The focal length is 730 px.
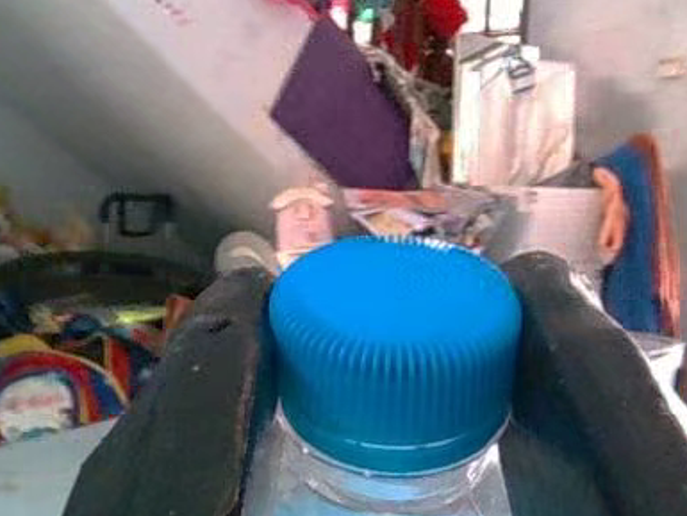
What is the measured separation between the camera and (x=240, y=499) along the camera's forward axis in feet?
0.197

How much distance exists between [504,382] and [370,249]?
0.025 m

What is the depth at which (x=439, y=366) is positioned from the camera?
0.077 meters

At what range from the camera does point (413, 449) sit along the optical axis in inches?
3.13

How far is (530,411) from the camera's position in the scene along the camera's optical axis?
80 mm

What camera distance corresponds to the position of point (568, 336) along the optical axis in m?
0.077

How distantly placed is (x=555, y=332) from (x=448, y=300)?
0.042 ft

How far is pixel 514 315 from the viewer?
0.276 feet

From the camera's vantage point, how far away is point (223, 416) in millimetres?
65

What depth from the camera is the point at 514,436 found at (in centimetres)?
8.6

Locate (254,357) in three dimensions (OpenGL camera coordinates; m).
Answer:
(-0.009, -0.011, -0.076)

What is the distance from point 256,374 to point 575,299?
3.8cm

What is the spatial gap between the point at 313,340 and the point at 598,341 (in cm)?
3.1

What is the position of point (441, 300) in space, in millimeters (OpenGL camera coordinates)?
(11, -5, -85)

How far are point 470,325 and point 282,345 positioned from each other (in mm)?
22

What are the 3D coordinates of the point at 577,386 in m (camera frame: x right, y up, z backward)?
(0.023, -0.012, -0.070)

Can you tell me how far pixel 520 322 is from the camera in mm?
85
